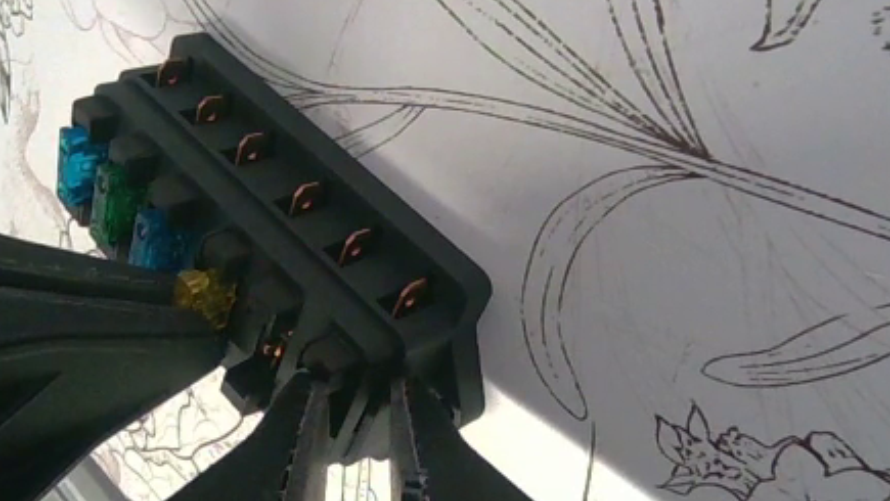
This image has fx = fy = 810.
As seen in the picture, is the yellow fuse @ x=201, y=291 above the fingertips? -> yes
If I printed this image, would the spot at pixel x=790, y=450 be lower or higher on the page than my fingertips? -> lower
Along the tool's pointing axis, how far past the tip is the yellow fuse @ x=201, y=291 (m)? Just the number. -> 0.016
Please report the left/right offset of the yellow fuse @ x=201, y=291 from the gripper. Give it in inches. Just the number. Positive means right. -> -1.0
